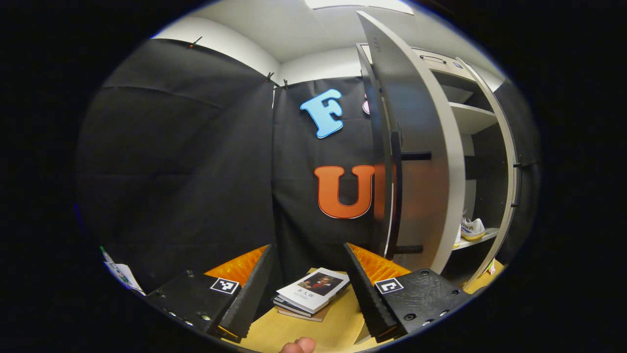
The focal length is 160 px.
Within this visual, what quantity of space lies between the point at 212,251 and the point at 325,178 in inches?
27.62

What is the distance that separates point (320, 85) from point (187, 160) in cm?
94.8

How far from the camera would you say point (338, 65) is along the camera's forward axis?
3.796 ft

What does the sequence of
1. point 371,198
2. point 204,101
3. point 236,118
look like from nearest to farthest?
1. point 204,101
2. point 236,118
3. point 371,198

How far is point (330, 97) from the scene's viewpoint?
878 millimetres

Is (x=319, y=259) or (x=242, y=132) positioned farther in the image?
(x=319, y=259)

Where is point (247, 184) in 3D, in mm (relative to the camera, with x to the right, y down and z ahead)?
(-309, 31, 693)

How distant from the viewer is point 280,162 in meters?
0.870

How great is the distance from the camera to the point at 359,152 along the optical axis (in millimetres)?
827

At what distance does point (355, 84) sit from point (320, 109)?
1.098 ft

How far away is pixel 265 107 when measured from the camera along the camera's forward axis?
0.824 m

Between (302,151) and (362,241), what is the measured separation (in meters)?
0.676

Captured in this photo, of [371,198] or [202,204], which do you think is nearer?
[202,204]

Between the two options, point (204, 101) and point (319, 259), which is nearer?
point (204, 101)

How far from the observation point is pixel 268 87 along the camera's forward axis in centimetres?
84.0

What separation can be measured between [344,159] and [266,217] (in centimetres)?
55.1

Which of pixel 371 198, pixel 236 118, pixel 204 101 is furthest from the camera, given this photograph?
pixel 371 198

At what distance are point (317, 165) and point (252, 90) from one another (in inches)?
24.86

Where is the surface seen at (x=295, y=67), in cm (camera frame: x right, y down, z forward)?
(-20.9, -148.8, 141.2)

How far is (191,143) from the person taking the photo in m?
0.461

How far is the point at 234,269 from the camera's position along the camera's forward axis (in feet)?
0.283

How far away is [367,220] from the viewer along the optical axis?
77.7 centimetres

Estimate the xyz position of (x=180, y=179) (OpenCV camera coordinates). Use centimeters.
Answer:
(-48.9, 0.3, 42.3)
